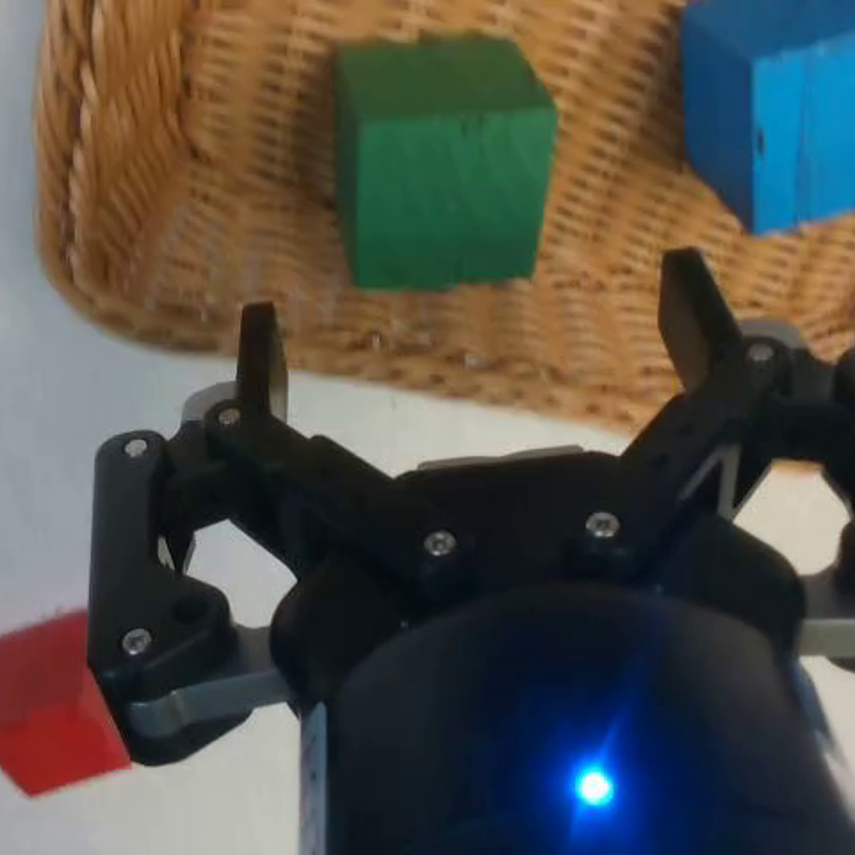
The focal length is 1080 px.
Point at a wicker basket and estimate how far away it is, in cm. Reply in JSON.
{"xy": [186, 168], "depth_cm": 31.9}
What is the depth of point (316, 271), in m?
0.325
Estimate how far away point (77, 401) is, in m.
0.387
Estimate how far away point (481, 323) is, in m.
0.331
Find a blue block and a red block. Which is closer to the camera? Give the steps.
Blue block: at (784, 75), depth ≈ 26.5 cm
Red block: at (43, 725), depth ≈ 41.9 cm
Compare the depths: 26.5 < 41.9
Answer: blue block
